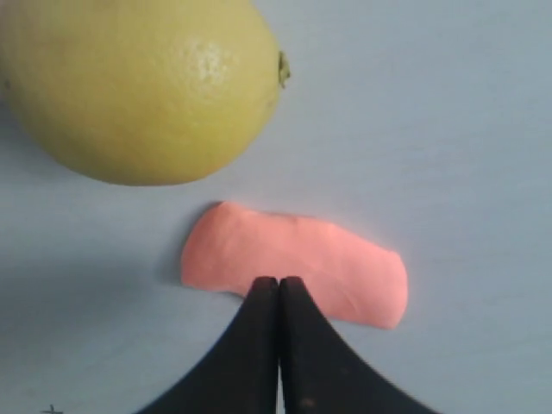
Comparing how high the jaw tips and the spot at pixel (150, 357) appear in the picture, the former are higher.
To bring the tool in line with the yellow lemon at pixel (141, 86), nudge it left.
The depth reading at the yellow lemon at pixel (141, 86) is 88 millimetres.
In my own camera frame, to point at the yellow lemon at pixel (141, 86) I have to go up.
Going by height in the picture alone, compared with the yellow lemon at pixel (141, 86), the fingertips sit lower.
